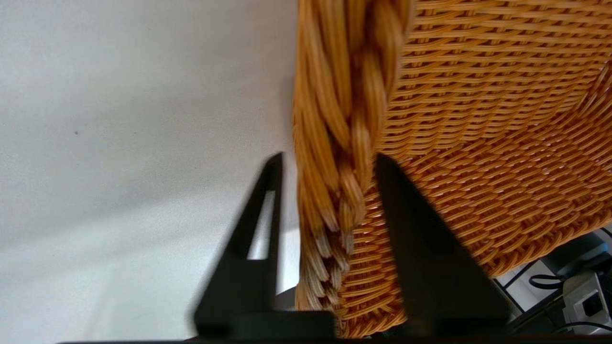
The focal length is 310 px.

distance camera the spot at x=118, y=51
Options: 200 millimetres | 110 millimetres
110 millimetres
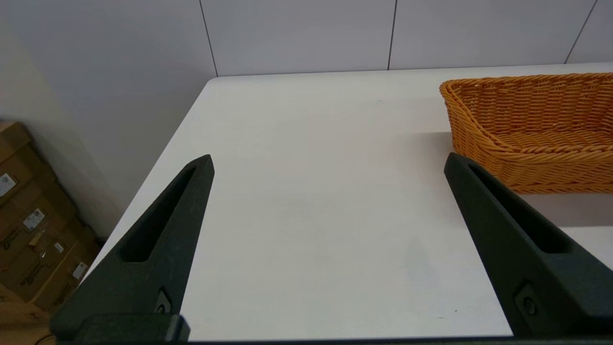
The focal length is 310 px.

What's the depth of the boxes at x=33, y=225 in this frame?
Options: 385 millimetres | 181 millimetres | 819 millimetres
819 millimetres
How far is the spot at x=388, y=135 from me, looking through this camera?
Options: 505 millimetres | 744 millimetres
505 millimetres
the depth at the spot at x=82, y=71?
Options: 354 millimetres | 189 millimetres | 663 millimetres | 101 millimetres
663 millimetres
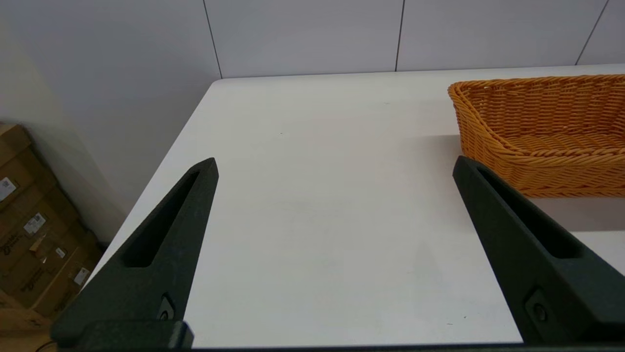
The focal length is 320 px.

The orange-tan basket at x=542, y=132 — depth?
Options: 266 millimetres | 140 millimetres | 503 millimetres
503 millimetres
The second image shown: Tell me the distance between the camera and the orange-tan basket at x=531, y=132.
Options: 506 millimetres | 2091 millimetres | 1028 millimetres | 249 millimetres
506 millimetres
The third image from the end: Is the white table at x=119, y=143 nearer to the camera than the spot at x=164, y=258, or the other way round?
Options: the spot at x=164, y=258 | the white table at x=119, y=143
the white table at x=119, y=143
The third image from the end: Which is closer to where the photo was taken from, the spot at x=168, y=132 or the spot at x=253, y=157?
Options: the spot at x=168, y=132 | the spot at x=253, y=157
the spot at x=168, y=132
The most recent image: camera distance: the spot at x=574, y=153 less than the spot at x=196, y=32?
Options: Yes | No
Yes
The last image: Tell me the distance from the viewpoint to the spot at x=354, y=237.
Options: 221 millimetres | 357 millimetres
357 millimetres
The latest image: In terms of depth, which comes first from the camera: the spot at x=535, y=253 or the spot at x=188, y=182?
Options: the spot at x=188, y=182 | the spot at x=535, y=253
the spot at x=535, y=253
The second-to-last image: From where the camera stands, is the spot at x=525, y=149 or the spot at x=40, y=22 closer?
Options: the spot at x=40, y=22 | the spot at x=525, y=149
the spot at x=525, y=149
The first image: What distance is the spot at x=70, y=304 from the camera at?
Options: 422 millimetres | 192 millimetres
192 millimetres
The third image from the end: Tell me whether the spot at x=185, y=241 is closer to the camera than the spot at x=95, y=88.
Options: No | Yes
No
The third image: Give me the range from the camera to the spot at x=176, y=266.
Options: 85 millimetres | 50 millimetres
85 millimetres
